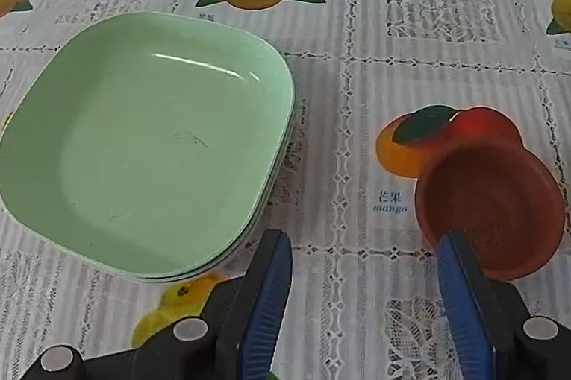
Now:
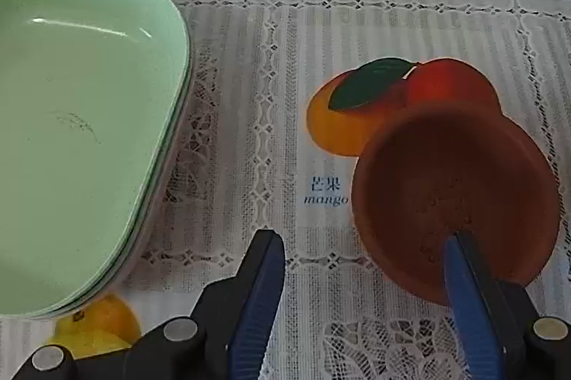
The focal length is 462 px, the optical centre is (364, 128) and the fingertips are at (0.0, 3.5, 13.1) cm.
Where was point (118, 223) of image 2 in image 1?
[236, 217]
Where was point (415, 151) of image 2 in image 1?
[458, 174]
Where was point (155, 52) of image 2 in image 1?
[263, 91]
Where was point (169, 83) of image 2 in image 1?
[276, 116]
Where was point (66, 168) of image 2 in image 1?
[184, 174]
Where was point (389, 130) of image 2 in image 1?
[438, 159]
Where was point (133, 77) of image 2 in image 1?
[244, 108]
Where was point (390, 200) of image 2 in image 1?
[438, 210]
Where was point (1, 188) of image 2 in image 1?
[123, 186]
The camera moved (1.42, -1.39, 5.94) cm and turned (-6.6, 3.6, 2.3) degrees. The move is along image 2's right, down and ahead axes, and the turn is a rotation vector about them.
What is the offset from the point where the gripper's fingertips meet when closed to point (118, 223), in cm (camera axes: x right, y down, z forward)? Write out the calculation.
In image 1: (236, 217)
Lens distortion: too large to triangulate
Depth ≈ 14.7 cm
Right of the camera ≈ -8.9 cm
Down from the camera ≈ 3.5 cm
Offset = (right, down, depth) - fingertips = (-8.9, 3.5, 14.7) - (0.0, 3.5, 13.1) = (-8.9, 0.0, 1.6) cm
Is that point where the fingertips would close? no
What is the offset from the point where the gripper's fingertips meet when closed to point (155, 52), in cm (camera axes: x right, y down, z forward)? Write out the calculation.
In image 1: (263, 91)
Lens distortion: too large to triangulate
Depth ≈ 17.4 cm
Right of the camera ≈ -8.6 cm
Down from the camera ≈ -3.1 cm
Offset = (right, down, depth) - fingertips = (-8.6, -3.1, 17.4) - (0.0, 3.5, 13.1) = (-8.6, -6.6, 4.3) cm
Is that point where the fingertips would close? no
